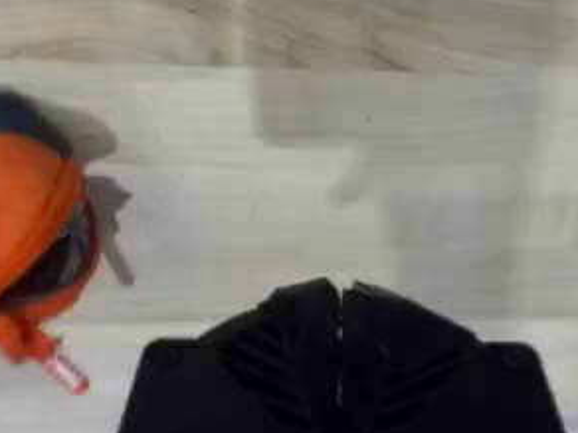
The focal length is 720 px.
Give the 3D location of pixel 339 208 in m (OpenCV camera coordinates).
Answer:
(0.024, -0.004, 0.340)

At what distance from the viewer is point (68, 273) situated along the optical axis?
304 mm

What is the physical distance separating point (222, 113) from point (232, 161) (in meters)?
0.02

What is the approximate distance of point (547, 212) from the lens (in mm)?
346

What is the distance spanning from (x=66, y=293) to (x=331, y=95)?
0.455 ft

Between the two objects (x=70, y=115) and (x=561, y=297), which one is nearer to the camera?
(x=70, y=115)

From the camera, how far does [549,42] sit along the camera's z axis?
0.30 m

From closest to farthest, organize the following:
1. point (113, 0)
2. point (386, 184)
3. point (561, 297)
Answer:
point (113, 0)
point (386, 184)
point (561, 297)

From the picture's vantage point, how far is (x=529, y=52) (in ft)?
0.99

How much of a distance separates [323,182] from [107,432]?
19.7 cm

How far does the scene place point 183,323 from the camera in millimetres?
371

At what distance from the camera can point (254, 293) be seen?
0.36m

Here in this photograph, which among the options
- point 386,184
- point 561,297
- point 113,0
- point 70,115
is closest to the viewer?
point 113,0

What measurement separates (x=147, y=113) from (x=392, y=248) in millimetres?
132

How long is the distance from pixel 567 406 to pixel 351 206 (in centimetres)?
19.7

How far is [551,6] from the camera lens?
0.29 m

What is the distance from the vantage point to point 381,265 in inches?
14.10

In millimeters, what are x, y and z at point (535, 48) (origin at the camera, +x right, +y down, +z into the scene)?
(104, -71, 302)

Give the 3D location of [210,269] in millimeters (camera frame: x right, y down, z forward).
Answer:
(-38, 26, 355)

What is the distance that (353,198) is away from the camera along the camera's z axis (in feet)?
1.11

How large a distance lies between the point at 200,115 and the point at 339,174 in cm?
6.7

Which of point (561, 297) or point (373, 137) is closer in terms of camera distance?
point (373, 137)
